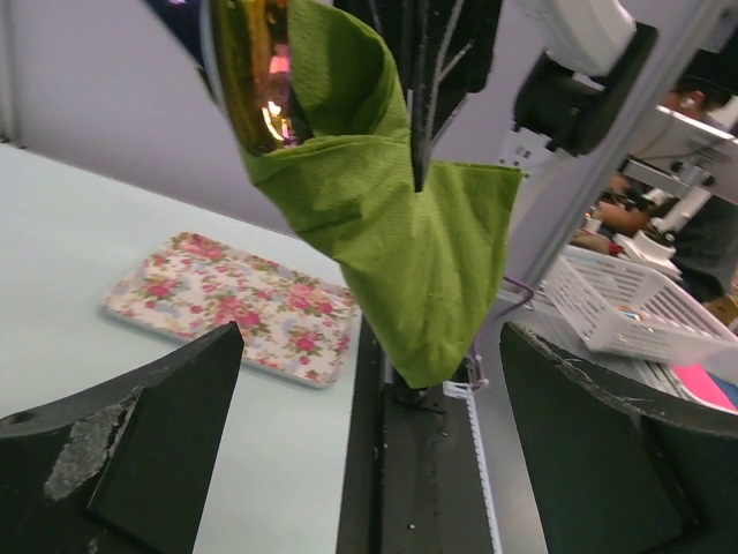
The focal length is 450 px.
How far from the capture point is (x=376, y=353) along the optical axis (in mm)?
636

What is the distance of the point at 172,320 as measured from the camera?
55.0cm

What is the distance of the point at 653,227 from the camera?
133.6cm

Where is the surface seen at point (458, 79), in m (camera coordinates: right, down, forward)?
(0.038, -0.089, 0.199)

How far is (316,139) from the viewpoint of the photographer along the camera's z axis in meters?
0.12

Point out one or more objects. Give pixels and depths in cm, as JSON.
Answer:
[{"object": "napkin", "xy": [404, 253], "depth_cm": 15.5}]

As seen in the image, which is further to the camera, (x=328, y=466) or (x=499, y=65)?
(x=499, y=65)

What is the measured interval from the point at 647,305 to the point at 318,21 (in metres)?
1.16

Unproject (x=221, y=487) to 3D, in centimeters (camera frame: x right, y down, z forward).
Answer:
(-13.8, 18.8, 40.7)

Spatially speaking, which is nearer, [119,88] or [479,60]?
[479,60]

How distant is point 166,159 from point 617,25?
0.74 meters

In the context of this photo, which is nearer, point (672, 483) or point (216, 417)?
point (672, 483)

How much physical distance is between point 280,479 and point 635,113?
78.4cm

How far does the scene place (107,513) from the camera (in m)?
0.08

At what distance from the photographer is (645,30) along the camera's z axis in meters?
0.42

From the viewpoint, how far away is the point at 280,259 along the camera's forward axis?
745mm

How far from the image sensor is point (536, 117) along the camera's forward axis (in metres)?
0.48

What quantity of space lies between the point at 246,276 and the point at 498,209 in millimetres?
528
